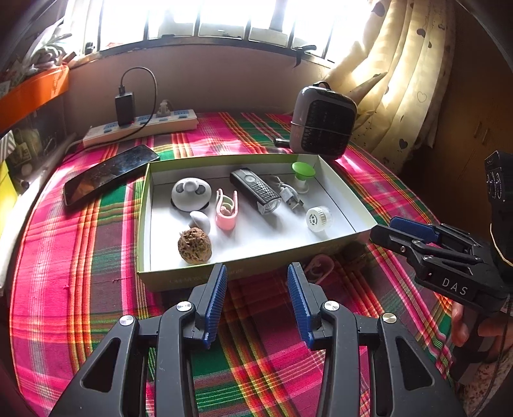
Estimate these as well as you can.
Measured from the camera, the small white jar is 205 mm away.
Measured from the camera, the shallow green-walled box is 178 mm away.
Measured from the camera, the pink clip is 198 mm away.
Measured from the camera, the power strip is 308 mm away.
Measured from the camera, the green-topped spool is 242 mm away.
